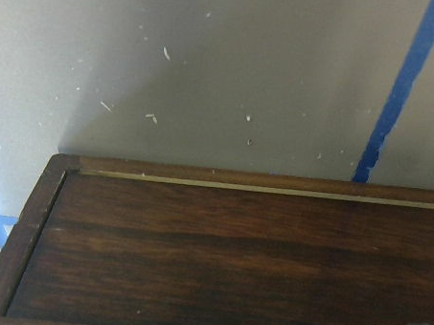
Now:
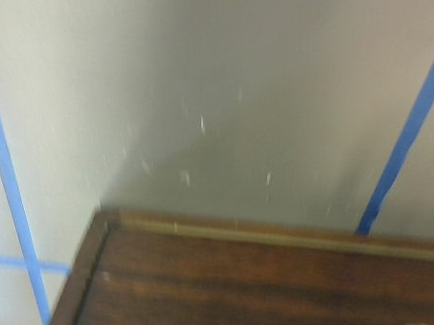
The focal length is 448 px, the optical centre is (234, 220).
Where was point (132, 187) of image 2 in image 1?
[92, 129]
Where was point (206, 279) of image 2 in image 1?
[175, 233]
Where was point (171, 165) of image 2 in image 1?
[134, 101]
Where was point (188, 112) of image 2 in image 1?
[147, 33]
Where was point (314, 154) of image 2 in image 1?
[300, 86]
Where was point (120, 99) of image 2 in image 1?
[65, 17]
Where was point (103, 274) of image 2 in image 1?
[55, 229]
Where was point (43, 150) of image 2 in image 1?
out of view
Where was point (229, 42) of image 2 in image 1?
out of view
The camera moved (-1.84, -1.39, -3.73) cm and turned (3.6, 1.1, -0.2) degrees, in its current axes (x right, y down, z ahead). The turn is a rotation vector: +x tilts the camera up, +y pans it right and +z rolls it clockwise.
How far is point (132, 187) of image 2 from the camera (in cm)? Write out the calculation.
Match in image 1: (92, 129)
Lens distortion: small
With the camera's turn undone = (92, 129) rotated by (-3.6, -1.1, 0.2) degrees = (84, 157)
Parallax in x = 84 - 132 = -48 px
Pixels from centre = 84 - 234 = -150 px
Depth = (focal length × move right - pixels from centre × move ahead) / parallax = (448 × (-1.84) - (-150) × (-3.73)) / (-48) = (-824.32 - 559.5) / (-48) = -1383.82 / (-48) = 28.8 cm
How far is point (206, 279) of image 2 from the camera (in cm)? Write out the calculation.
Match in image 1: (175, 233)
Lens distortion: small
With the camera's turn undone = (175, 233) rotated by (-3.6, -1.1, 0.2) degrees = (166, 261)
Parallax in x = 166 - 206 = -40 px
Pixels from centre = 166 - 234 = -68 px
Depth = (focal length × move right - pixels from centre × move ahead) / parallax = (448 × (-1.84) - (-68) × (-3.73)) / (-40) = (-824.32 - 253.64) / (-40) = -1077.96 / (-40) = 26.9 cm
